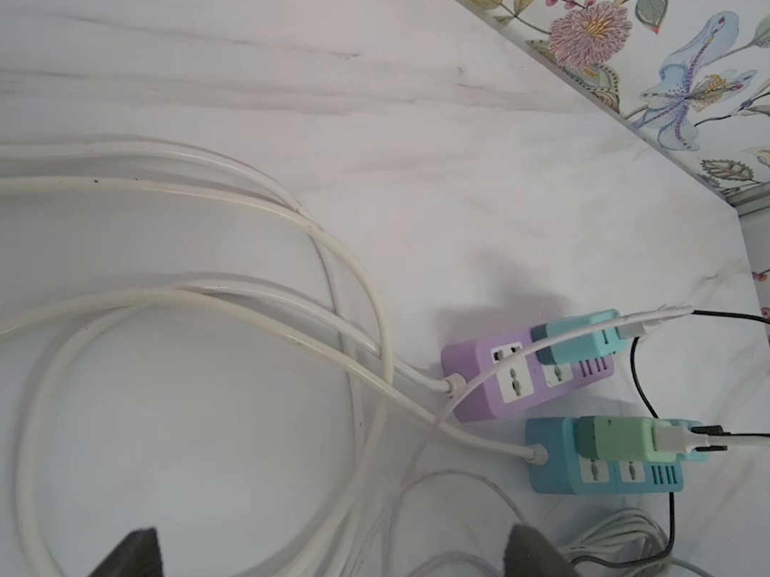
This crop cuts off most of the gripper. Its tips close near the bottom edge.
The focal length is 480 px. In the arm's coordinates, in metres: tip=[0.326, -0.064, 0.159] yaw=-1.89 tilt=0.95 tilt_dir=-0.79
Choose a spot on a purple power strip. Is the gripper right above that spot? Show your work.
Purple power strip: at (483, 358)
Going straight down, the gripper lands at: (157, 510)
Offset right in the image: about 0.184 m
Offset up in the image: about 0.077 m
Image right, in the arm's axes = (cos(yaw), sin(yaw)) = (cos(-1.89), sin(-1.89)) = (-0.314, -0.949)
Image up, in the arm's axes = (-sin(yaw), cos(yaw)) = (0.949, -0.314)
Move = offset right * image right + offset up * image up = 0.184 * (-0.314, -0.949) + 0.077 * (0.949, -0.314) = (0.015, -0.199) m
Goal = tip + move = (0.326, -0.064) + (0.015, -0.199) = (0.341, -0.263) m
Distance to move = sqrt(0.015^2 + (-0.199)^2) = 0.200 m
Lined up (within 0.02 m)? 0.200 >= 0.02, so no
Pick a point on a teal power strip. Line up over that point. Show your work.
Teal power strip: at (564, 463)
Going straight down, the gripper lands at: (157, 510)
Offset right in the image: about 0.258 m
Offset up in the image: about 0.018 m
Image right, in the arm's axes = (cos(yaw), sin(yaw)) = (cos(-1.89), sin(-1.89)) = (-0.314, -0.949)
Image up, in the arm's axes = (-sin(yaw), cos(yaw)) = (0.949, -0.314)
Move = offset right * image right + offset up * image up = 0.258 * (-0.314, -0.949) + 0.018 * (0.949, -0.314) = (-0.064, -0.250) m
Goal = tip + move = (0.326, -0.064) + (-0.064, -0.250) = (0.262, -0.314) m
Distance to move = sqrt((-0.064)^2 + (-0.250)^2) = 0.258 m
Lined up before moving (within 0.02 m)? 0.258 >= 0.02, so no
